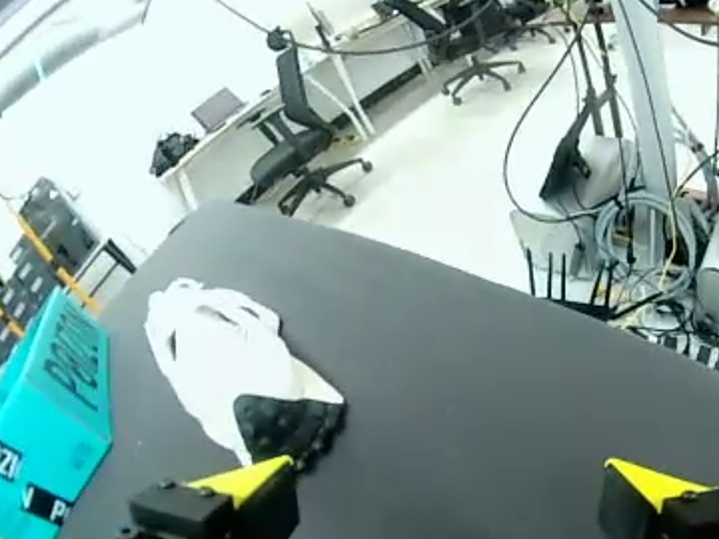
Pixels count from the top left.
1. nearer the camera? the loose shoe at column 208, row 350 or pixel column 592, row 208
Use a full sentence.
Looking at the loose shoe at column 208, row 350 and pixel column 592, row 208, the camera sits closer to the loose shoe at column 208, row 350.
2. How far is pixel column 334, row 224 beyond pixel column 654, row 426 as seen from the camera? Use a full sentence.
With pixel column 654, row 426 set to zero depth, pixel column 334, row 224 sits at 2186 mm.
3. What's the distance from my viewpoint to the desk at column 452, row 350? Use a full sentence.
Seen from the camera, the desk at column 452, row 350 lies at a depth of 286 mm.
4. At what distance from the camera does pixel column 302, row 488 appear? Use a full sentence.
Judging by eye, pixel column 302, row 488 is 264 mm from the camera.
